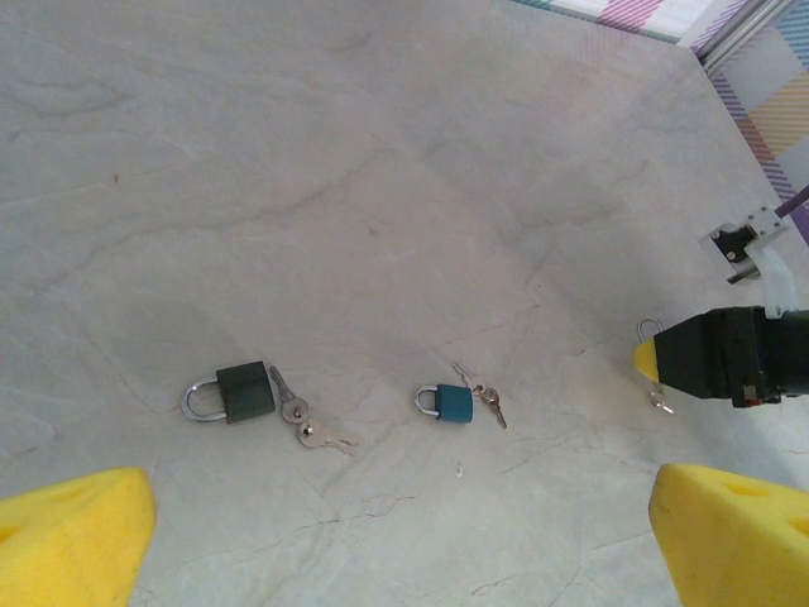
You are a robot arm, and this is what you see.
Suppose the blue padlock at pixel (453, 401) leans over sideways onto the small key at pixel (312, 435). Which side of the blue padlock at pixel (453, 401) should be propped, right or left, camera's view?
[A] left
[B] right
A
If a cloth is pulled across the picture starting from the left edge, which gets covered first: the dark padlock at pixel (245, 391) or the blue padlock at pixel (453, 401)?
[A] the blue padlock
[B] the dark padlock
B
